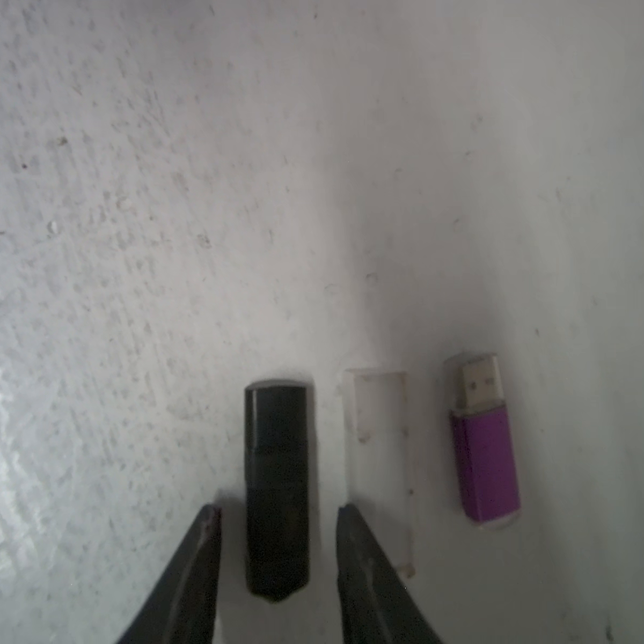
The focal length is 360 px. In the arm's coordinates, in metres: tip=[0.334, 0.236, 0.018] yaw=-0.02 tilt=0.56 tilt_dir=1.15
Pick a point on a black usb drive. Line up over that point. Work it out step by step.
Black usb drive: pixel (276, 491)
Spot straight below the gripper: (280, 525)
Error right in the picture ≈ -0.001 m
Error up in the picture ≈ 0.009 m
Picture right, in the arm's axes = (cos(yaw), sin(yaw)) = (cos(-0.02), sin(-0.02)) = (1.000, -0.020)
Picture up, in the arm's axes = (-sin(yaw), cos(yaw)) = (0.020, 1.000)
Move = error right × picture right + error up × picture up = -0.001 × (1.000, -0.020) + 0.009 × (0.020, 1.000) = (-0.001, 0.009) m
Target = tip + move = (0.334, 0.236) + (-0.001, 0.009) = (0.333, 0.245) m
Length of the move = √((-0.001)² + 0.009²) = 0.009 m
Lined up already (within 0.02 m)? 0.009 < 0.02, so yes
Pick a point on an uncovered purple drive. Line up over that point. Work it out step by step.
Uncovered purple drive: pixel (484, 462)
Spot straight below the gripper: (280, 525)
Error right in the picture ≈ 0.065 m
Error up in the picture ≈ 0.011 m
Picture right, in the arm's axes = (cos(yaw), sin(yaw)) = (cos(-0.02), sin(-0.02)) = (1.000, -0.020)
Picture up, in the arm's axes = (-sin(yaw), cos(yaw)) = (0.020, 1.000)
Move = error right × picture right + error up × picture up = 0.065 × (1.000, -0.020) + 0.011 × (0.020, 1.000) = (0.065, 0.010) m
Target = tip + move = (0.334, 0.236) + (0.065, 0.010) = (0.399, 0.246) m
Length of the move = √(0.065² + 0.010²) = 0.066 m
Lined up already (within 0.02 m)? 0.066 ≥ 0.02, so no
